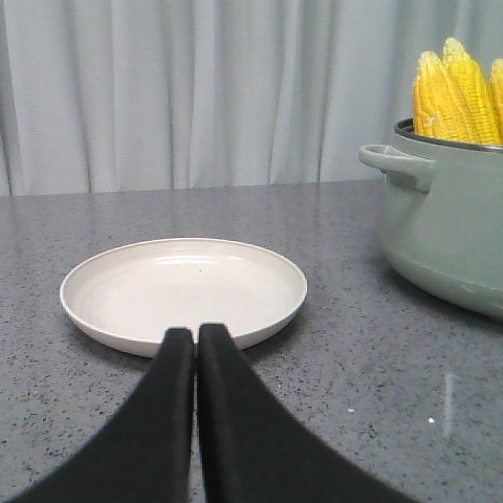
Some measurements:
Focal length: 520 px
<question>After a left-right mirror of this image, would the cream plate seen at (136, 290) sit in the right or left half?</question>
<answer>Right</answer>
<question>Scanning this image right to left, as in Arabic, would you reach the cream plate seen at (136, 290) before or after the centre?</question>
<answer>After</answer>
